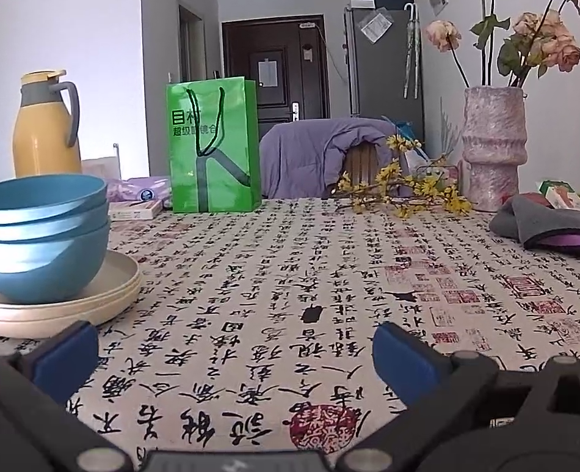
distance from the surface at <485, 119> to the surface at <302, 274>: 51.4cm
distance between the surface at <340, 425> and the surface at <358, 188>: 66.4cm
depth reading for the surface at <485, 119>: 79.0cm
